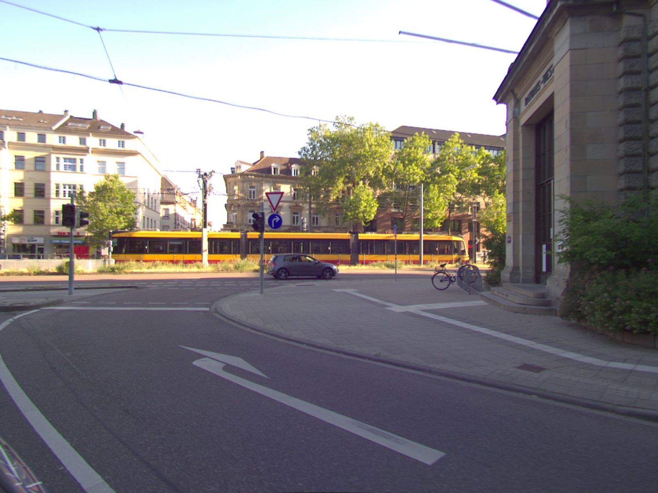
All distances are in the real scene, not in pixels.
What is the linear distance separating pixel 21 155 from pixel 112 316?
55.6 metres

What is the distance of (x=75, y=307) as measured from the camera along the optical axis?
11.3 metres

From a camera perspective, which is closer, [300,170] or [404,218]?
[300,170]

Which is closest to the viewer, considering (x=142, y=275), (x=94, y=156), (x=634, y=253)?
(x=634, y=253)

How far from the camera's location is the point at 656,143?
8.43m

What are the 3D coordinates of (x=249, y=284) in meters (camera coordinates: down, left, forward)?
(1.85, 3.96, 20.26)

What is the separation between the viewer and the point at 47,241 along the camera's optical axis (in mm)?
52825

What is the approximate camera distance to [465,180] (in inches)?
2297

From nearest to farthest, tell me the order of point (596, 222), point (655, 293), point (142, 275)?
point (655, 293), point (596, 222), point (142, 275)

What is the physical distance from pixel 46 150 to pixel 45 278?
38720 mm

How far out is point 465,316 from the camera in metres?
9.62

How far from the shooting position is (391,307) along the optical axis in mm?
11616

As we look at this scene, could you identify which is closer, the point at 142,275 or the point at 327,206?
the point at 142,275

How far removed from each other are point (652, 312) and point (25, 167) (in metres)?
64.4

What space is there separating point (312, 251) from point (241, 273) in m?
14.3

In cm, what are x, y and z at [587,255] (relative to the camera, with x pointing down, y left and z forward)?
(17, -485, 775)

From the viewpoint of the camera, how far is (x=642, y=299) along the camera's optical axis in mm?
6370

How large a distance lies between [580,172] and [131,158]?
5778 centimetres

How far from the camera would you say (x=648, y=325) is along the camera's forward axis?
620 cm

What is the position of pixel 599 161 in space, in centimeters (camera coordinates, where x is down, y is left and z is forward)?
(-180, -589, 896)

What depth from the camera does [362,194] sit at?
47133 millimetres

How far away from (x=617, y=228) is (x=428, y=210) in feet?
138
